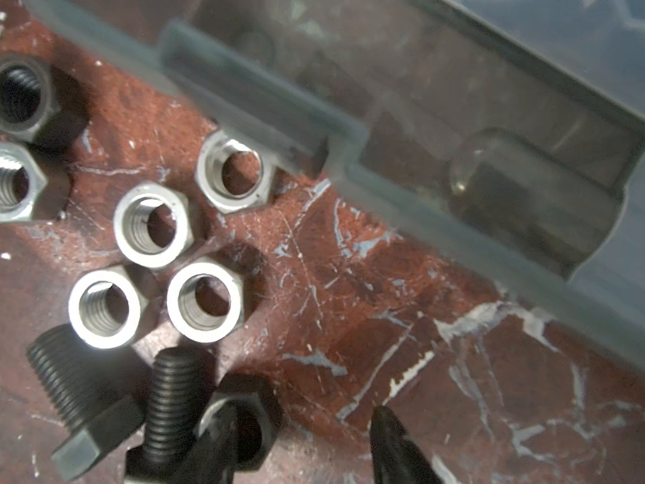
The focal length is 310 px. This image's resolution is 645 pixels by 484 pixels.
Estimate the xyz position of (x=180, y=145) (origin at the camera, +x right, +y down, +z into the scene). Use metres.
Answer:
(-0.048, -0.031, 0.103)

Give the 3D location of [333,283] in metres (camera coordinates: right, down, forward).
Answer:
(0.003, 0.013, 0.105)

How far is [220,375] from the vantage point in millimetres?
106

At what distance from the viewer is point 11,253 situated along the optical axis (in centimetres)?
10.3

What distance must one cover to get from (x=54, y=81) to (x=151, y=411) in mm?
99

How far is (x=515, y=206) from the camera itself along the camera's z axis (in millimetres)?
104

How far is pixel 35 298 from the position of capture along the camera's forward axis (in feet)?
0.341

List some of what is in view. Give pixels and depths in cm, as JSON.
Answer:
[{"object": "dark nut", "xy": [252, 395], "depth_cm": 9.6}]

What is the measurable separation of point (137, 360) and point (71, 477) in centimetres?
3.3

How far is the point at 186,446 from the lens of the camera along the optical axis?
92 millimetres

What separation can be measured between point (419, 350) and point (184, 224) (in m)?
0.085

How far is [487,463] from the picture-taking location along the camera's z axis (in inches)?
4.30

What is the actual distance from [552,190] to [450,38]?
0.180ft

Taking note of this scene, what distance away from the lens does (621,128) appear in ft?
0.334

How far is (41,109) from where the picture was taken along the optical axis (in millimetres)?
88
